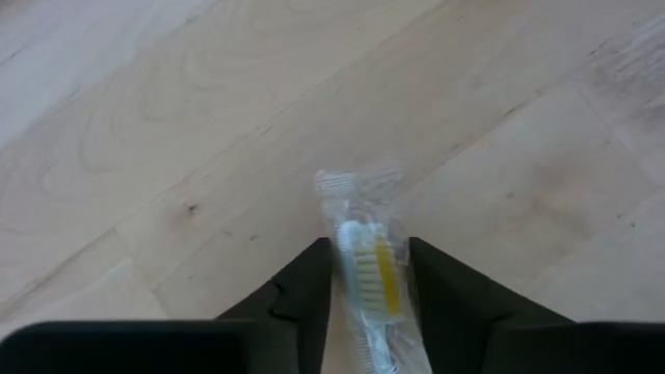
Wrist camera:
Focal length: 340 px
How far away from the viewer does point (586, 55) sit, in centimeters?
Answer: 11.2 cm.
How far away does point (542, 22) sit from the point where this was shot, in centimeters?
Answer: 11.3 cm.
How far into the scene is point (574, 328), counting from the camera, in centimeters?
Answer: 3.9 cm.
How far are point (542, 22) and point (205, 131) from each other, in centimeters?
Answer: 12.1 cm.
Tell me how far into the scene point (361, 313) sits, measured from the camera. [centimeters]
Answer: 10.9 cm.
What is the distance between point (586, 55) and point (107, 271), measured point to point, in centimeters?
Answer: 17.8 cm.
